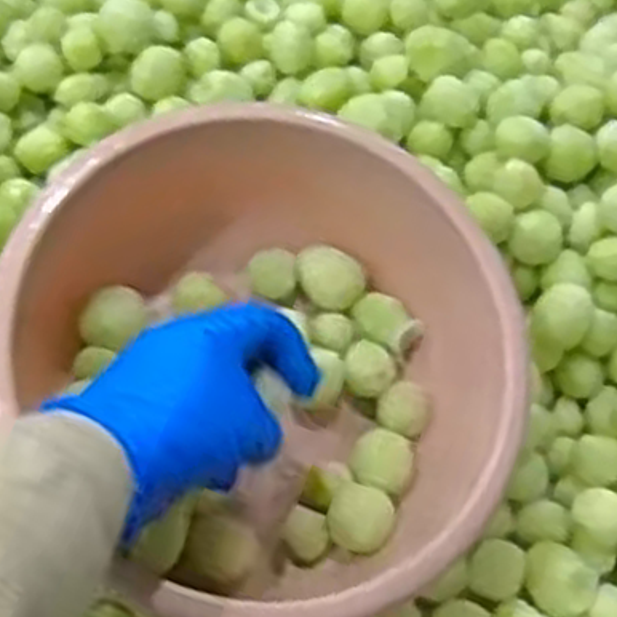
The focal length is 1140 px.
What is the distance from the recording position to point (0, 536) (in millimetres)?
356

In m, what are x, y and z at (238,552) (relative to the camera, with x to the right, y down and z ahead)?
(-0.032, 0.110, 0.536)

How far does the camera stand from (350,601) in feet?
1.58

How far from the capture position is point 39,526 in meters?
0.36

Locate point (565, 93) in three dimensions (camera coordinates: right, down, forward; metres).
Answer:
(0.150, -0.126, 0.668)

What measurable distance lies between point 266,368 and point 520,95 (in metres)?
0.26

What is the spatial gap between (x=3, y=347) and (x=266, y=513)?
157 mm

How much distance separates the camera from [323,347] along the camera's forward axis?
23.09 inches

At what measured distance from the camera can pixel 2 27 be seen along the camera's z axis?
0.67m

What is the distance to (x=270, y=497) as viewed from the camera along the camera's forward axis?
0.57 meters

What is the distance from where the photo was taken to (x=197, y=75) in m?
0.68

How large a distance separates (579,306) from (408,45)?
20.0cm

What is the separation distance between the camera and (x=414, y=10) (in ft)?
2.35

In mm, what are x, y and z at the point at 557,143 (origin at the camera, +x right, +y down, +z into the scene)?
(143, -96, 659)

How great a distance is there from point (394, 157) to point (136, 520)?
0.23 m

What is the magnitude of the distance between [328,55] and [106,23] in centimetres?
13.6

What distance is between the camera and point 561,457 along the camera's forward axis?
629 mm
